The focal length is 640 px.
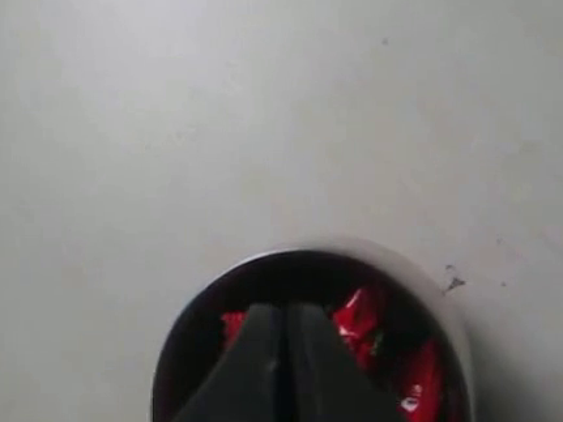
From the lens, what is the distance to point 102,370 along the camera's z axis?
23.2 centimetres

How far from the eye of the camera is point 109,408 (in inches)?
9.07

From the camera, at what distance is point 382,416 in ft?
0.265

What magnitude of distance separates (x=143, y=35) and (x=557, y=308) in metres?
0.174

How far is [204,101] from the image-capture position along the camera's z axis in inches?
9.24

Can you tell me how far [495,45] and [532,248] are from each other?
6.9 centimetres

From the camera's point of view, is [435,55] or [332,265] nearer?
[332,265]

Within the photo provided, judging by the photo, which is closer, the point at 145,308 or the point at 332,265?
the point at 332,265

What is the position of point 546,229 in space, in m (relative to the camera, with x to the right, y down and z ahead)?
(0.084, 0.006, 0.204)

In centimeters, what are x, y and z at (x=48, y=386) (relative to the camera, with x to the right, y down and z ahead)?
(-8.3, 6.2, 23.6)

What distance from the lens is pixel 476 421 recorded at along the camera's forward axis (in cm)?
20.4

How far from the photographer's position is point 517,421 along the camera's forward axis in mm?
201

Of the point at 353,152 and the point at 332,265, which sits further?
the point at 353,152

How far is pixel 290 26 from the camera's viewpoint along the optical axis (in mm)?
230

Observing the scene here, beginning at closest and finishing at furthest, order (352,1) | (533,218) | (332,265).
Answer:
(332,265)
(533,218)
(352,1)

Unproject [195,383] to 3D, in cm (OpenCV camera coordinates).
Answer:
(-2.0, 4.0, 15.4)

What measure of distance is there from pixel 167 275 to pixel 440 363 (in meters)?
0.115

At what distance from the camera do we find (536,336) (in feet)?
0.663

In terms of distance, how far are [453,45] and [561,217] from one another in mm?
67

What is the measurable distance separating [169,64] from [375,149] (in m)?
0.084

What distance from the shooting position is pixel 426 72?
0.714ft

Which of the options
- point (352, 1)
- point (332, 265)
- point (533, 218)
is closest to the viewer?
point (332, 265)

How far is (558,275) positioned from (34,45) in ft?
0.684
